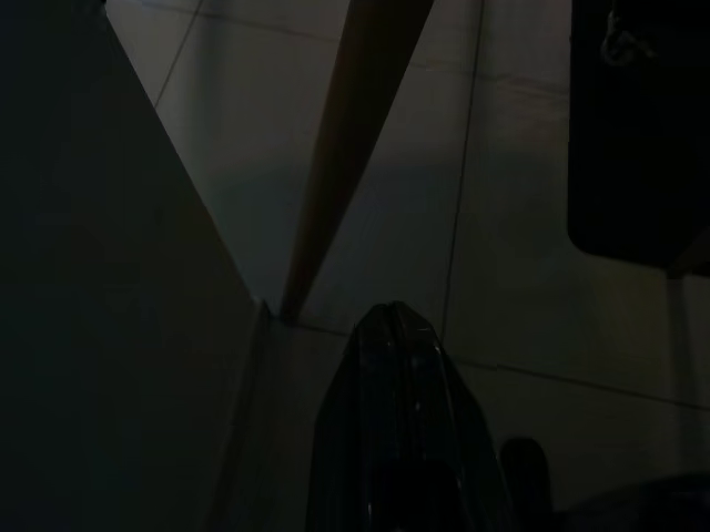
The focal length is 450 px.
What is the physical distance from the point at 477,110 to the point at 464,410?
0.92 m

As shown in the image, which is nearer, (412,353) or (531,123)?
(412,353)

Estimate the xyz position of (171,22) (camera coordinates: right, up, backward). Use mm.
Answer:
(-386, 515, -924)

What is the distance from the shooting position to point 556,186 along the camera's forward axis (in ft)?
2.78

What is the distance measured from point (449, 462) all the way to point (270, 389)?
25.07 inches

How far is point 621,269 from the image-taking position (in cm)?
80.2

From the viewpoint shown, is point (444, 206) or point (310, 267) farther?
point (444, 206)

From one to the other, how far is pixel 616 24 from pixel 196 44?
86.5 cm

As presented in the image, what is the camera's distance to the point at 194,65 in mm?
892

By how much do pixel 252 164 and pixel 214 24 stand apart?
1.168ft

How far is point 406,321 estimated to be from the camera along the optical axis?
0.10m

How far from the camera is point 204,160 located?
32.35 inches

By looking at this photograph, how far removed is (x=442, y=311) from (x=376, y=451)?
695 millimetres

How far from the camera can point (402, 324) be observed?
3.69 inches

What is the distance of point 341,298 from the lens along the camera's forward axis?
2.412 feet

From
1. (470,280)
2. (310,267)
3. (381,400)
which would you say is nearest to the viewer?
(381,400)

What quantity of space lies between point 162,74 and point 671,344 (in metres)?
1.07

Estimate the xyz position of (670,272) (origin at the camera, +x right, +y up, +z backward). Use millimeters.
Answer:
(574, -8, -803)

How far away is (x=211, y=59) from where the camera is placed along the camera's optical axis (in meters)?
0.90

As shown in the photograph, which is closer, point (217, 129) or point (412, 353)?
point (412, 353)

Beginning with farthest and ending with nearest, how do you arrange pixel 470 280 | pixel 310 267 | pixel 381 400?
pixel 470 280, pixel 310 267, pixel 381 400

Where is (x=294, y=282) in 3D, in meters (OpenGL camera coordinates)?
(-0.083, -0.019, -0.608)

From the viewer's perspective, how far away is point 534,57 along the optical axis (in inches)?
37.51
